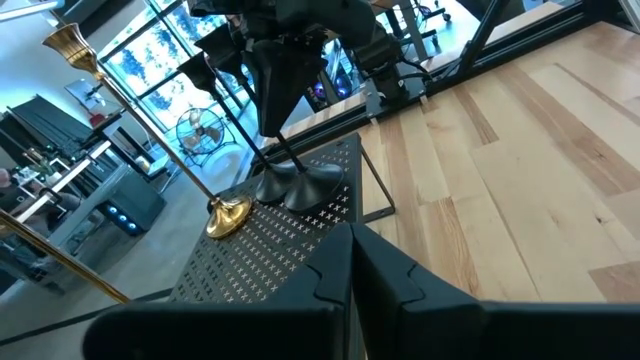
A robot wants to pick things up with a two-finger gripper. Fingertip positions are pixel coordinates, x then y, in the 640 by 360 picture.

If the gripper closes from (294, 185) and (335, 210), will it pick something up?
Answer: No

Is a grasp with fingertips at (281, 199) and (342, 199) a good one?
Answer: Yes

